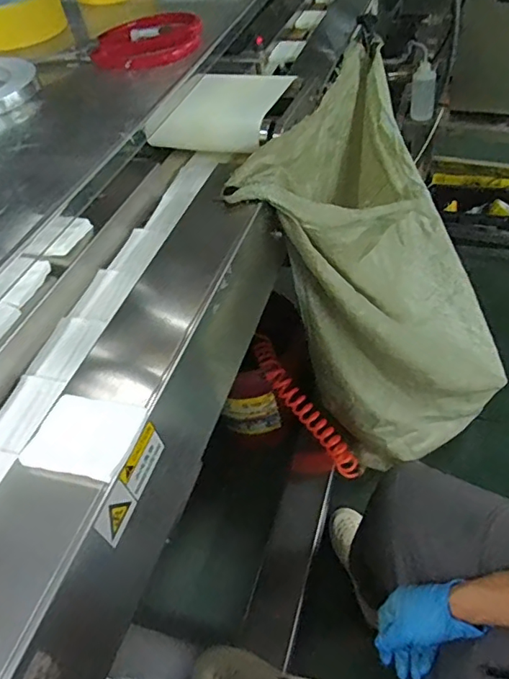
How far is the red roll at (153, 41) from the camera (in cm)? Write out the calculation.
Edge pixels: (89, 56), (203, 27)
Physical size ≈ 10.6 cm
Size in the image = √((203 − 89)² + (56 − 27)²) = 118 px
Focal length ≈ 520 px
Depth = focal length × physical size / size in the image = 520 × 10.6 / 118 = 46.7 cm
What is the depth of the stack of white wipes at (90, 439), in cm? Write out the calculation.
Edge pixels: (19, 461), (146, 409)
Physical size ≈ 12.0 cm
Size in the image = √((146 − 19)² + (461 − 409)²) = 137 px
Depth = focal length × physical size / size in the image = 520 × 12.0 / 137 = 45.5 cm
